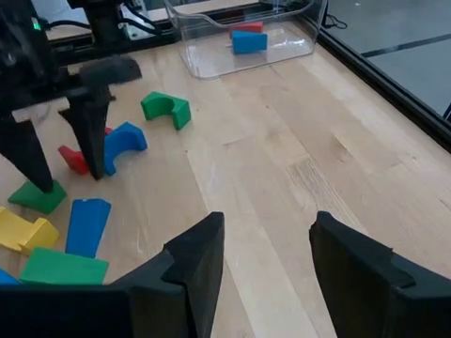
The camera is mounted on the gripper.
### How far must the fingertips go to be at the green block at pixel [54, 267], in mm?
247

### How far in front of the end effector tip, along its axis, is the blue block at pixel [91, 210], in mm?
176

### Am I to the right of the blue block at pixel [91, 210], meaning I should slide left? Return a boolean.
true

